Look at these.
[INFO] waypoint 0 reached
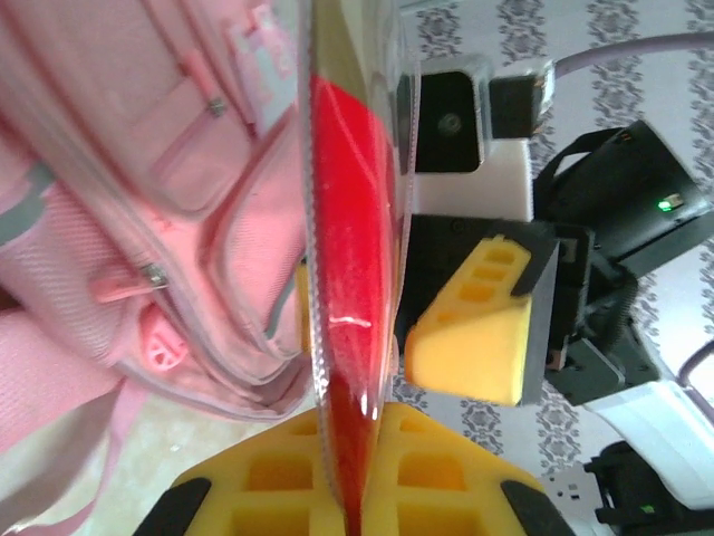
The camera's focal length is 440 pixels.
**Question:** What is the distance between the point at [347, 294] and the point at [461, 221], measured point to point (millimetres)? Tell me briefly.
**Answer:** Roughly 132 millimetres.

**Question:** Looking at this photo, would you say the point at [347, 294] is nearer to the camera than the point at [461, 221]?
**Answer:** Yes.

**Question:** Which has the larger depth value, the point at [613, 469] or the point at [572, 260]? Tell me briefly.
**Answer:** The point at [613, 469].

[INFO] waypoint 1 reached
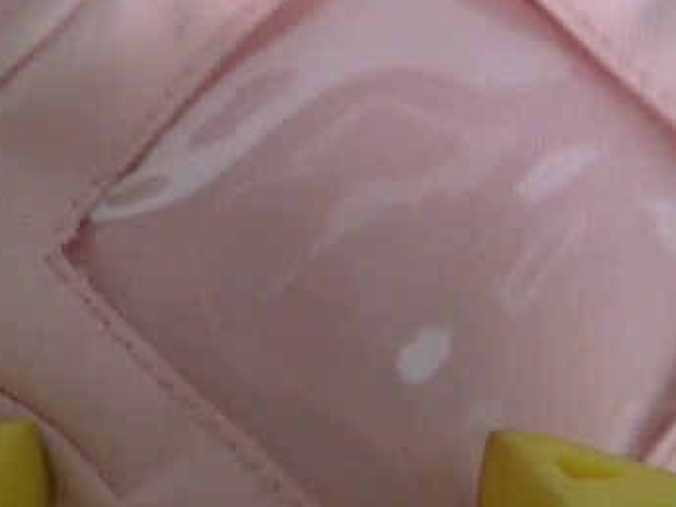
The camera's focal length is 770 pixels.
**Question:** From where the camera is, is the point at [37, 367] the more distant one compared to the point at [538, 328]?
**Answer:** No.

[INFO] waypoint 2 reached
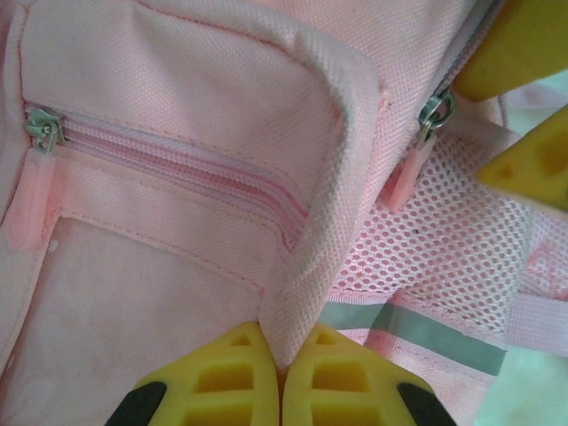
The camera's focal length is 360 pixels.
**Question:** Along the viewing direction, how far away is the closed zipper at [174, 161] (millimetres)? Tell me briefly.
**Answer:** About 98 millimetres from the camera.

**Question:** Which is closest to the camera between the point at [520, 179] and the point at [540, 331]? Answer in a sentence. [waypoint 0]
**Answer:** The point at [540, 331] is in front.

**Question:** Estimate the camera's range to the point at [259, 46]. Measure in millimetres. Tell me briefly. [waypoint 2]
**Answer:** Somewhere near 77 millimetres.

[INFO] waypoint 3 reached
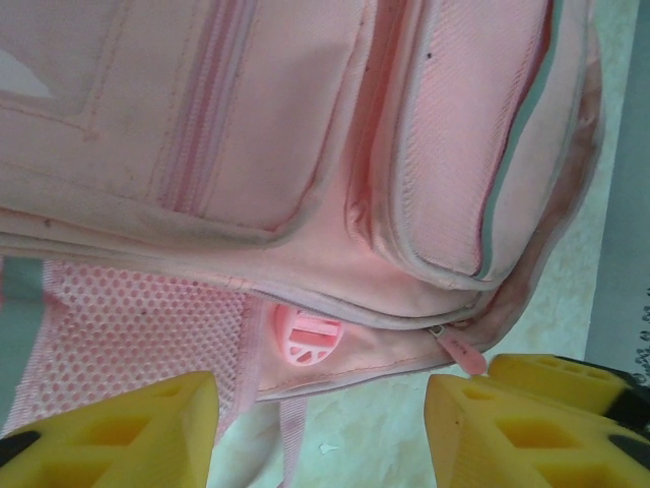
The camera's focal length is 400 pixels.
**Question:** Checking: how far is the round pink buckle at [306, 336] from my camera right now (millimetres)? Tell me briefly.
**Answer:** Depth: 177 millimetres.

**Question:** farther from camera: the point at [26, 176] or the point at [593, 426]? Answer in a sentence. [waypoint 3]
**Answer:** That would be the point at [26, 176].

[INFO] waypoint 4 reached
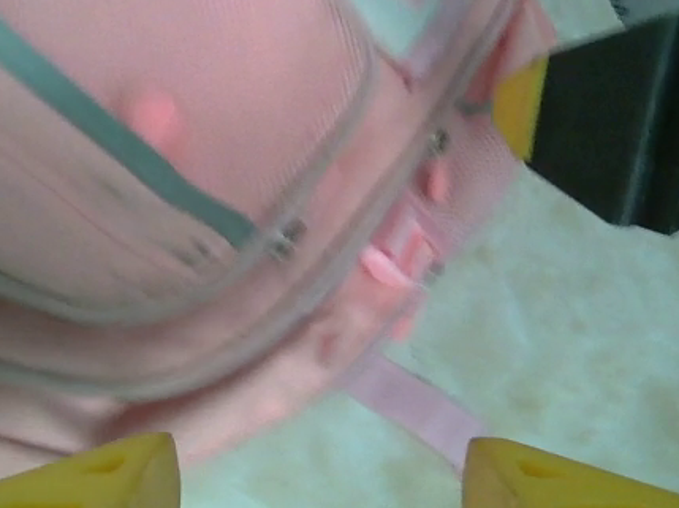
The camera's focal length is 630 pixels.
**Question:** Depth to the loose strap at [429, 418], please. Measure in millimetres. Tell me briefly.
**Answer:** Maybe 302 millimetres.

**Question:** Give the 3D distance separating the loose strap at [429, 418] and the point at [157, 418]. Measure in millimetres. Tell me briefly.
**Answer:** Around 164 millimetres.

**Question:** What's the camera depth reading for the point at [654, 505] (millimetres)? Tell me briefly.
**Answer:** Approximately 72 millimetres.

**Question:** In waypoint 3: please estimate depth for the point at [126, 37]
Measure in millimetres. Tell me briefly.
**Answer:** 98 millimetres from the camera.

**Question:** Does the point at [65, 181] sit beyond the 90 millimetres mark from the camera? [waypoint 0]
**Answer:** Yes.

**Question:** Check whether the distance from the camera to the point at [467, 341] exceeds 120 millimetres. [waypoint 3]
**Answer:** Yes.

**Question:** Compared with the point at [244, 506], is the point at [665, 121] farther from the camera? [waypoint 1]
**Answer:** Yes.

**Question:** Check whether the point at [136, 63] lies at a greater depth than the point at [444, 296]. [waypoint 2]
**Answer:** No.

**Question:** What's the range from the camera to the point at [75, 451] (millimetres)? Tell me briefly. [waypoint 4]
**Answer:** 159 millimetres from the camera.

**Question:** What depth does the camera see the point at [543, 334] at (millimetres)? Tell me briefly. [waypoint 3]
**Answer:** About 435 millimetres.

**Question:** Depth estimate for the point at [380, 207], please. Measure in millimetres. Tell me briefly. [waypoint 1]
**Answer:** Around 112 millimetres.

